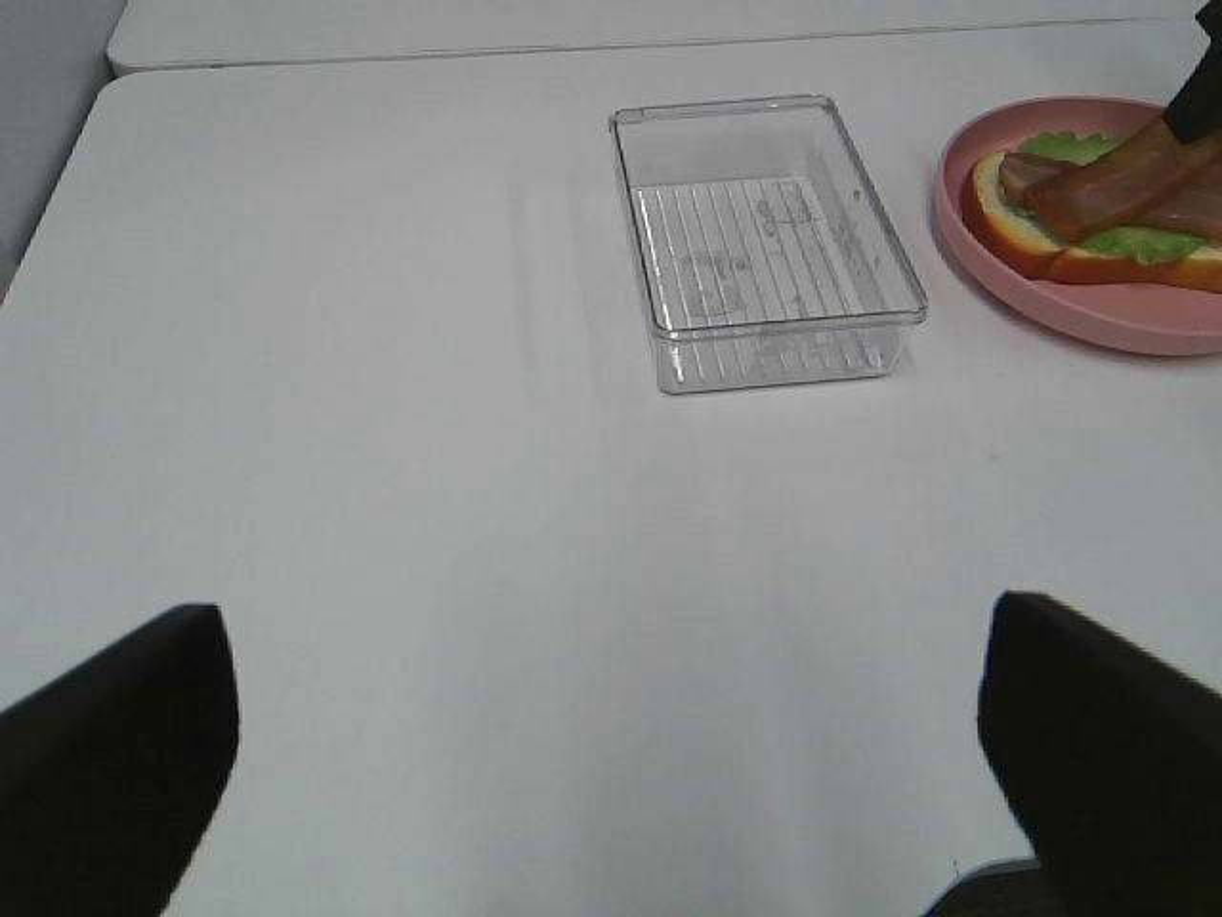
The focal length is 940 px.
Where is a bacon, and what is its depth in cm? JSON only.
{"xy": [1110, 191], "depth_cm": 51.8}
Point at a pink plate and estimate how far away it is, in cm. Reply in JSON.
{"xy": [1121, 316], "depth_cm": 50.8}
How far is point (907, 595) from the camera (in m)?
0.405
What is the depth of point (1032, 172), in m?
0.539
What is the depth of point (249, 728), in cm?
36.6
